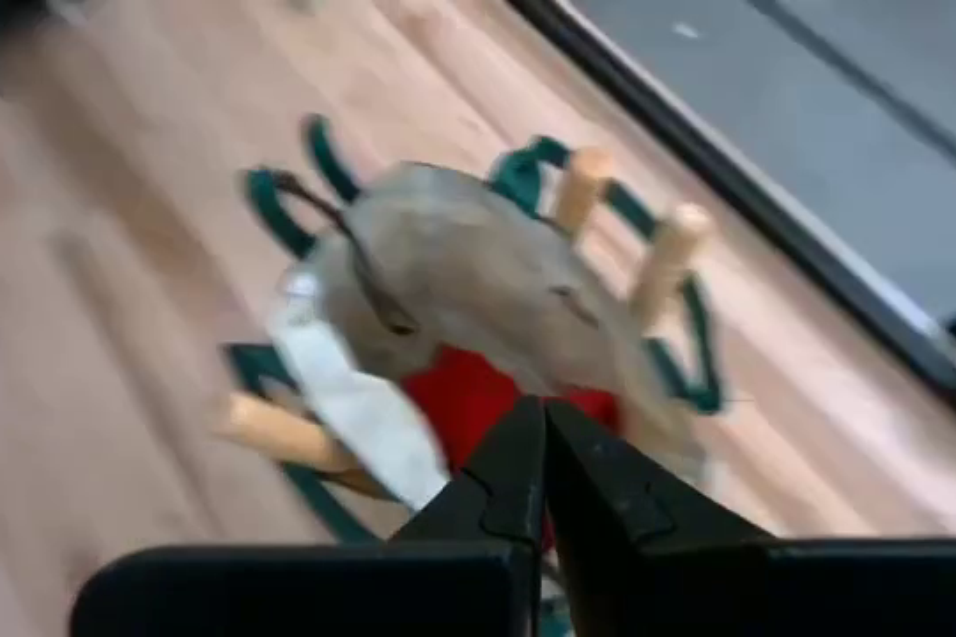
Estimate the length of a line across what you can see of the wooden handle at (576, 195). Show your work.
True size ≈ 3.6 cm
Edges: (562, 228), (598, 149)
Size in pixels = √((598 − 562)² + (228 − 149)²) = 87 px
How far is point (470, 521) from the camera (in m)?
0.06
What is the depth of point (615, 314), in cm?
25.0
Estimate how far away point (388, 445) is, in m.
0.23
